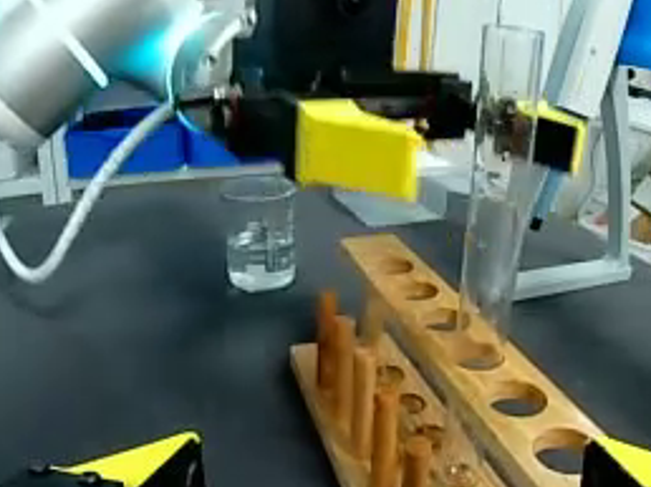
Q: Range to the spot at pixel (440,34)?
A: 2397 mm.
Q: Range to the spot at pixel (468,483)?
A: 220 mm.
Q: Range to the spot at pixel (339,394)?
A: 260 mm.
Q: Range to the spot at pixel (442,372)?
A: 193 mm.
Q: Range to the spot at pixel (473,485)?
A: 218 mm.
